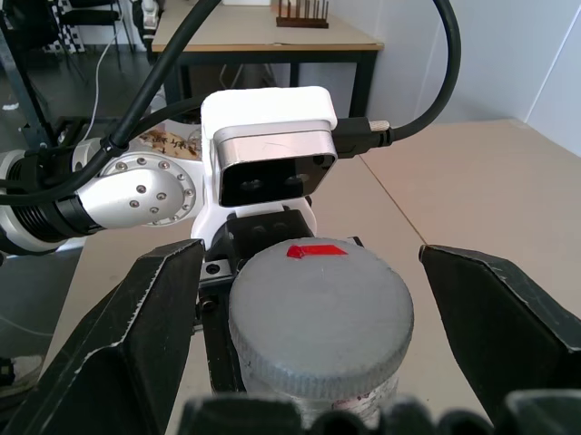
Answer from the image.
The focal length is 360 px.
In the comparison between the point at x=294, y=246 and the point at x=283, y=14, the closer to the camera is the point at x=294, y=246.
In this image, the depth of the point at x=337, y=364 is roughly 7.4 cm.
The straight-line distance between the point at x=248, y=354 and the point at x=294, y=246 is 3.6 cm.
Along the camera's viewing axis, the point at x=323, y=336 is 8.0 cm out.
